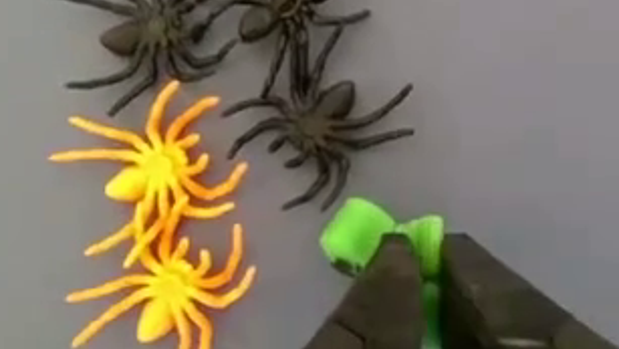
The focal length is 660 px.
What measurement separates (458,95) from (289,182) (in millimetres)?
34

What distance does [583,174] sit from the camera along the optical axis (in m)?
0.110

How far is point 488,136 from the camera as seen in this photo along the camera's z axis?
0.371 feet

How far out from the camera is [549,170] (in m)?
0.111

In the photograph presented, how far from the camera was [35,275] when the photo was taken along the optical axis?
0.122m

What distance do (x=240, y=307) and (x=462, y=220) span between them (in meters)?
0.041

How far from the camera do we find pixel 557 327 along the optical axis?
71mm

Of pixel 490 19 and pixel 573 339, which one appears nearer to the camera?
pixel 573 339

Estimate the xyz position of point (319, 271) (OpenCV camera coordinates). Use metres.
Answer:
(0.002, 0.017, 0.115)

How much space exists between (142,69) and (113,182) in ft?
0.071

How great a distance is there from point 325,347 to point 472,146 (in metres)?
0.057

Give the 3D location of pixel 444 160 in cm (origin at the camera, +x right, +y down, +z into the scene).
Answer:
(2.4, -0.2, 11.4)

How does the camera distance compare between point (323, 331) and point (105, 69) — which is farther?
point (105, 69)

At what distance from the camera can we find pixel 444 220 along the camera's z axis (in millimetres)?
113

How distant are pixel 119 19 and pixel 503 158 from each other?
0.074 m

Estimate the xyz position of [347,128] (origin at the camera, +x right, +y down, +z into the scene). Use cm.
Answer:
(0.7, -0.8, 11.5)

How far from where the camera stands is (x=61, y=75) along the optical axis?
0.125 metres

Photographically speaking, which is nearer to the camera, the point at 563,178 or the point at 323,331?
the point at 323,331

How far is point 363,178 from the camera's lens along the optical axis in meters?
0.115

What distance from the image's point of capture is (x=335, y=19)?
0.382 ft

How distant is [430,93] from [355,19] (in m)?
0.019
